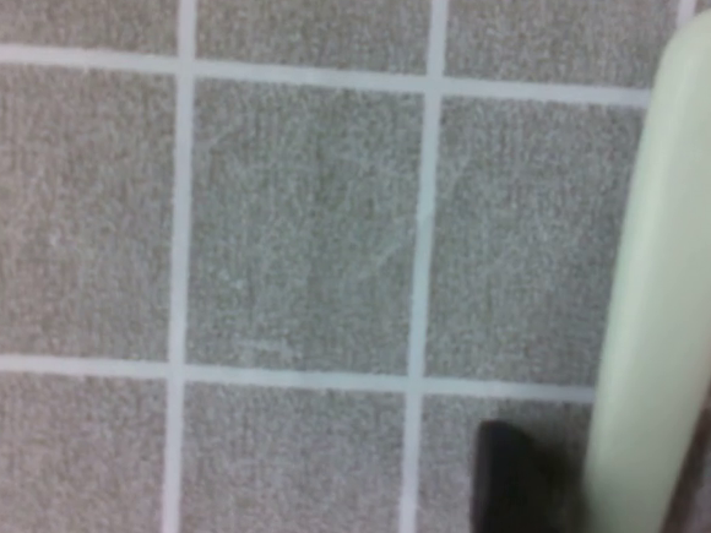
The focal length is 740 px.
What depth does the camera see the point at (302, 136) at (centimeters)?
12.0 cm

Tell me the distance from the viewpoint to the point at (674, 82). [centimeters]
11.5 cm

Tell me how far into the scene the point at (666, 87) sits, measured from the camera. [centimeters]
11.6 cm

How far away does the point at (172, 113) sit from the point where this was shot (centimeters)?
11.8 cm

